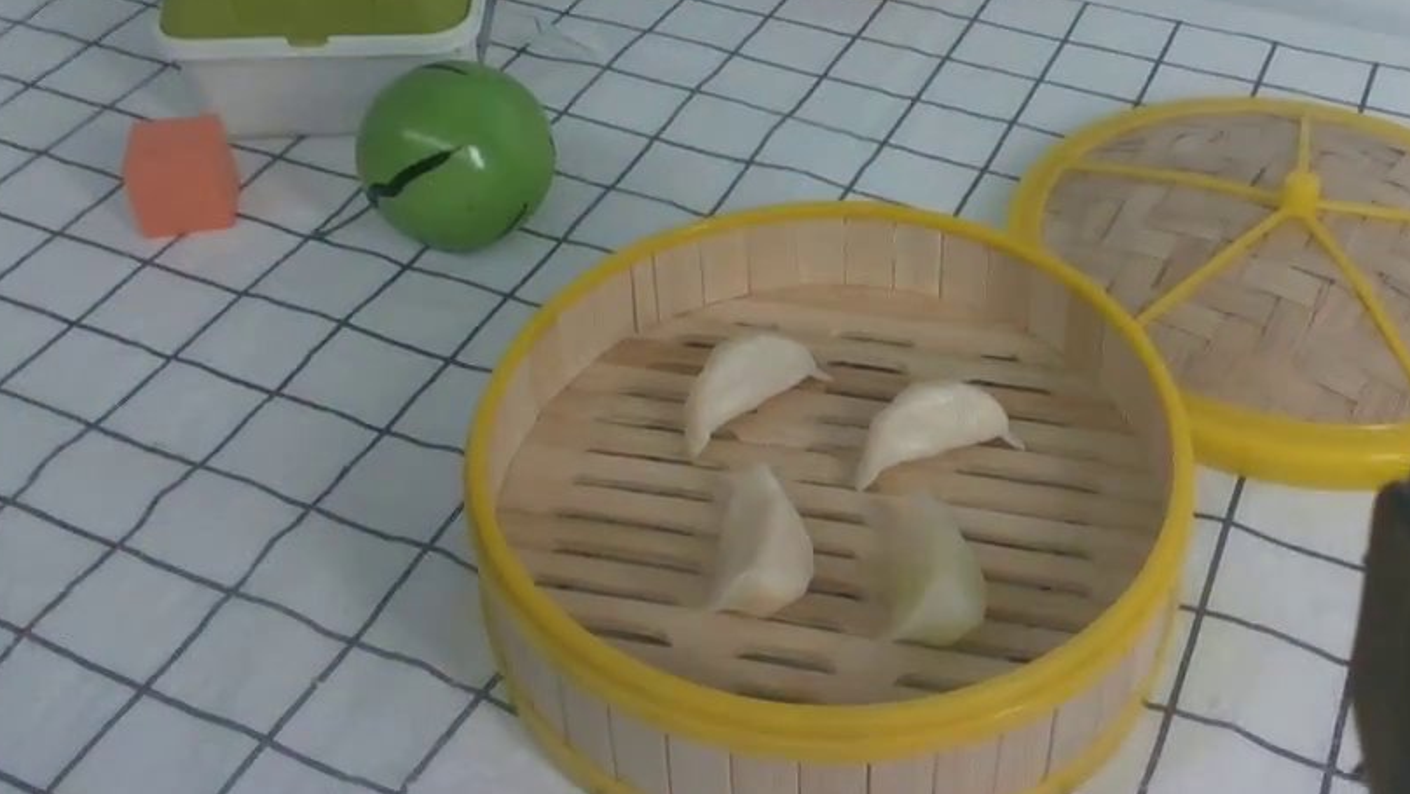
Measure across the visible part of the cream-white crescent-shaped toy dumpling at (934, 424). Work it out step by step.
True size ≈ 4.7 cm
Edges: (865, 442), (1001, 407)
Apparent size = √((1001 − 865)² + (442 − 407)²) = 140 px
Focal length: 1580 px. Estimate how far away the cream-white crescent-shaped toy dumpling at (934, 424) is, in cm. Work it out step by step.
Depth = focal length × true size ÷ apparent size = 1580 × 4.7 ÷ 140 = 53.0 cm
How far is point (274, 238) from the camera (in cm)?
65.6
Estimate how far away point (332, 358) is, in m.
0.60
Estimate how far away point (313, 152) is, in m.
0.70
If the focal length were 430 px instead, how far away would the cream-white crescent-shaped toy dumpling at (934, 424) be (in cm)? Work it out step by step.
Depth = focal length × true size ÷ apparent size = 430 × 4.7 ÷ 140 = 14.4 cm
